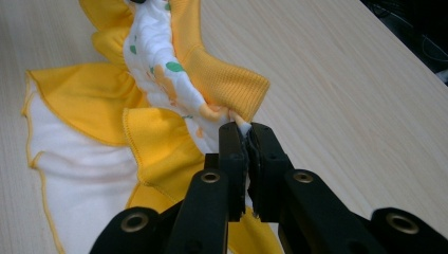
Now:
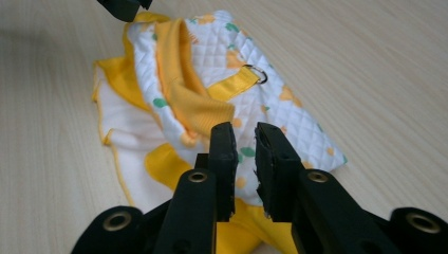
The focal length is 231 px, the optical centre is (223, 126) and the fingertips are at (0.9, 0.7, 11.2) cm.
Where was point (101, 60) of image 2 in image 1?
[35, 71]
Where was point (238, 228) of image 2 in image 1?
out of view
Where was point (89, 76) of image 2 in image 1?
[21, 85]
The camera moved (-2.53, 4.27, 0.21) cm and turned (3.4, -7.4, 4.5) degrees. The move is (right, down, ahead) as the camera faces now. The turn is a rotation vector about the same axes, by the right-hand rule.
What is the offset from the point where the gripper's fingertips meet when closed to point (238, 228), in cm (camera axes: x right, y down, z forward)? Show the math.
Same point in image 1: out of view, so can't triangulate
Depth ≈ 16.6 cm
Right of the camera = (x − centre x) × depth / focal length = (238 − 223) × 16.6 / 231 = 1.1 cm
Down from the camera = (y − centre y) × depth / focal length = (228 − 126) × 16.6 / 231 = 7.3 cm
Offset = (right, down, depth) − fingertips = (1.1, 7.3, 16.6) − (0.9, 0.7, 11.2) = (0.2, 6.6, 5.4) cm
If I closed now, would that point be between the fingertips? no
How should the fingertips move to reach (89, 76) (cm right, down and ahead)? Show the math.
Same point in image 1: (21, 85)
Lens distortion: small
Without the rotation = (21, 85) rotated by (-3.4, 7.4, -4.5) degrees = (68, 115)
Parallax in y = 115 − 76 = 39 px
Pixels from centre = 115 − 126 = -11 px
Depth = (focal length × move down − pixels from centre × move ahead) / parallax = (231 × 4.27 − (-11) × 0.21) / 39 = (986.37 − (-2.31)) / 39 = 988.68 / 39 = 25.4 cm
Right of the camera ≈ -15.0 cm
Down from the camera ≈ -5.5 cm
Offset = (right, down, depth) − fingertips = (-15.0, -5.5, 25.4) − (0.9, 0.7, 11.2) = (-15.9, -6.2, 14.2) cm
If I closed now, would that point be between the fingertips? no
